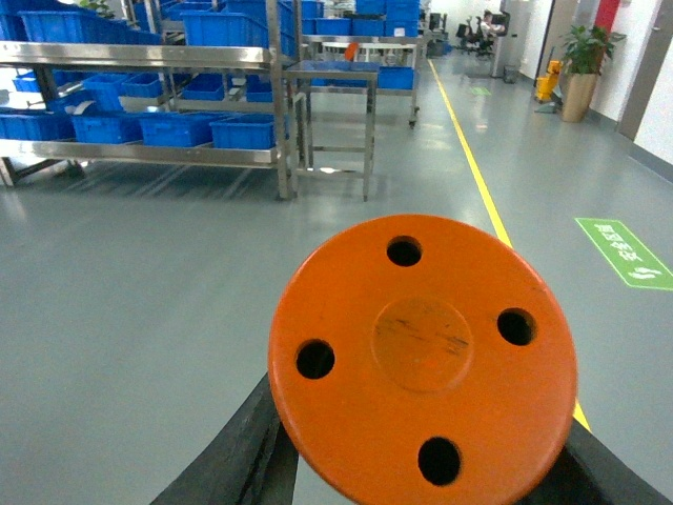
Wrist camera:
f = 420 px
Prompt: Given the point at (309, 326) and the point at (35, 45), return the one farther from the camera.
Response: point at (35, 45)

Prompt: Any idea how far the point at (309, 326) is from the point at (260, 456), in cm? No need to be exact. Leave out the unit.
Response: 2

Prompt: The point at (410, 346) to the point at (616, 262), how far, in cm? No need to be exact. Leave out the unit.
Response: 244

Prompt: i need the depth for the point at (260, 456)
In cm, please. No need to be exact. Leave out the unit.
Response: 7

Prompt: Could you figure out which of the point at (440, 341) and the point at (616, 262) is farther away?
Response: point at (616, 262)

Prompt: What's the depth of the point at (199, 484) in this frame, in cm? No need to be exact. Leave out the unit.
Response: 6

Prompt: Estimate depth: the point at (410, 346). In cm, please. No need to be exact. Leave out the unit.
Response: 7

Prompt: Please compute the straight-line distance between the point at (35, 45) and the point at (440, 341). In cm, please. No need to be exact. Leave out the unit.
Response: 296

